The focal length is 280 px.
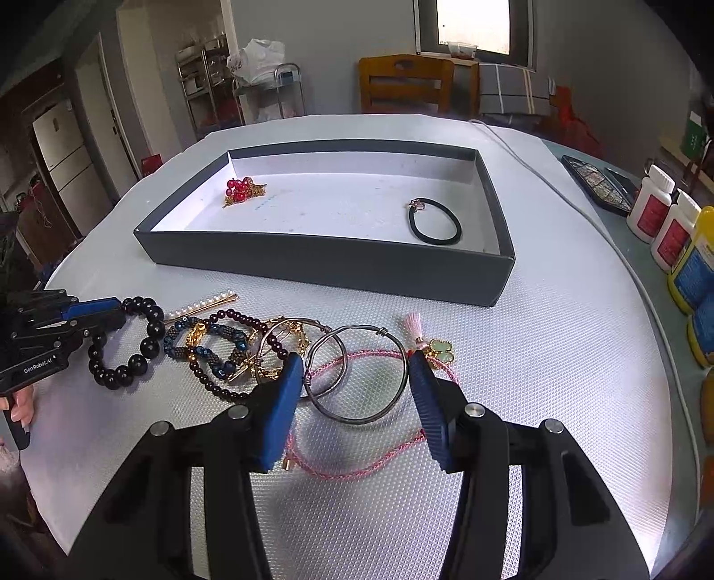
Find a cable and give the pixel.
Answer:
(592, 222)

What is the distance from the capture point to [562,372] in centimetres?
11.9

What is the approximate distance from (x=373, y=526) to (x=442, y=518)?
0.097 ft

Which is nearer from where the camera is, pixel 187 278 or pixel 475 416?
pixel 475 416

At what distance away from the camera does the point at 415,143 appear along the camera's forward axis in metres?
0.24

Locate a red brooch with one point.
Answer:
(239,187)

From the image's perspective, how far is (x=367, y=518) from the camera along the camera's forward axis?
87 mm

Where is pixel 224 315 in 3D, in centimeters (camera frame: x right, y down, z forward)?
(-8.0, 1.4, 15.7)

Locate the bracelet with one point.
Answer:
(149, 345)

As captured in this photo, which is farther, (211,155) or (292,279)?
(211,155)

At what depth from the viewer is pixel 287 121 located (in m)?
0.52

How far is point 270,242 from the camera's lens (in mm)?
153

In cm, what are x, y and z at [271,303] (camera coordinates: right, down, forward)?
(-5.3, 0.7, 17.0)

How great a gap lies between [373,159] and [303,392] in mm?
235

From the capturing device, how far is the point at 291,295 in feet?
0.57

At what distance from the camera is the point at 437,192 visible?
240 mm

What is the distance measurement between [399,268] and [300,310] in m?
0.06

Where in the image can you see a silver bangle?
[357, 420]

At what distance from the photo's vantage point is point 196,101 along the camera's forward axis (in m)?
1.71

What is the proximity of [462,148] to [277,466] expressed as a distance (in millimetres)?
290

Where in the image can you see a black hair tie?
[435,221]

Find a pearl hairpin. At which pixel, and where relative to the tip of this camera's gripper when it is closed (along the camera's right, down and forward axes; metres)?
[201,306], offset (-0.107, -0.027, 0.040)

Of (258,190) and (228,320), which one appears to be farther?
(258,190)
